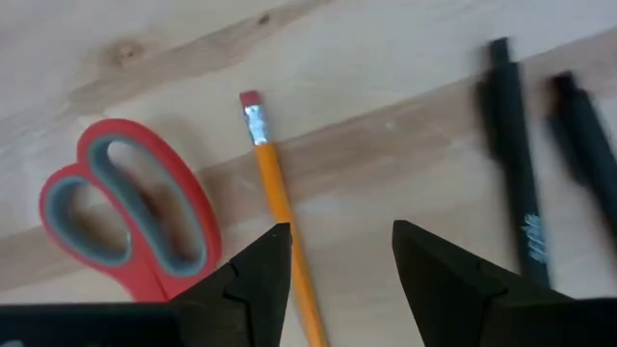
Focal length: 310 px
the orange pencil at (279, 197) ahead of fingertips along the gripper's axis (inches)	0.6
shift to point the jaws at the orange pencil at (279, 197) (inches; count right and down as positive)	[-0.9, -0.2]
